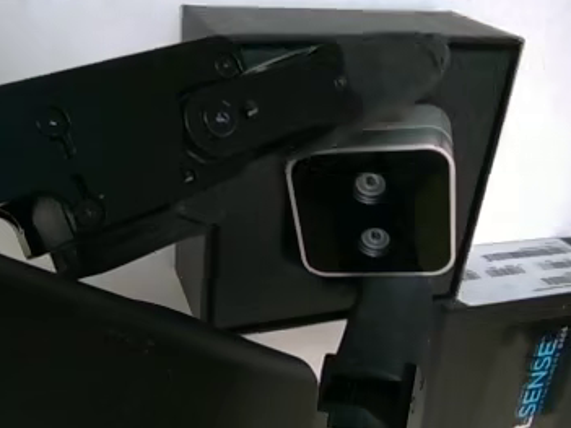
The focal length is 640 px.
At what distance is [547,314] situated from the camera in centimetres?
22.5

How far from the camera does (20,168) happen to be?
0.077 m

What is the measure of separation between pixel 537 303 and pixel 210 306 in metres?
0.118

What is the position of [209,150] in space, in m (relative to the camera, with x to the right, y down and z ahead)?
(-0.011, -0.009, 0.093)

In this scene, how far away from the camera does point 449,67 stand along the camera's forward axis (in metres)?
0.171

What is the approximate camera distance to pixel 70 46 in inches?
6.64

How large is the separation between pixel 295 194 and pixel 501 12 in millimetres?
113

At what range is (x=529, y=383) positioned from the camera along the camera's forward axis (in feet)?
0.783

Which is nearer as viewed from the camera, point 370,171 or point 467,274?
point 370,171

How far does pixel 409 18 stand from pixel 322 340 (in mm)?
118

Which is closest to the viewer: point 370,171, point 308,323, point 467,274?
point 370,171

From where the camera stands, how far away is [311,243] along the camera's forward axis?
6.12 inches

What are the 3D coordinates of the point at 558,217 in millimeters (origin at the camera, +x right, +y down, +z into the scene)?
(110, 1, 258)

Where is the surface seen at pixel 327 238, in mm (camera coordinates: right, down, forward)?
(10, 6, 151)

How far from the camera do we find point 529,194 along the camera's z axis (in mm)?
247

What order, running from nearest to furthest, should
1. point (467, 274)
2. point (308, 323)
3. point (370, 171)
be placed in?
point (370, 171) → point (308, 323) → point (467, 274)

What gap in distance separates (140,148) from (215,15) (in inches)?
3.43

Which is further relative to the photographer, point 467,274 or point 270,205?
point 467,274

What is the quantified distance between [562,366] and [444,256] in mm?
124

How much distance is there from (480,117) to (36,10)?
12.4cm

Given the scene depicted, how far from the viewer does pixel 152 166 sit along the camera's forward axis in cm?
8.8

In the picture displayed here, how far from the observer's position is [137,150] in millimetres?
86
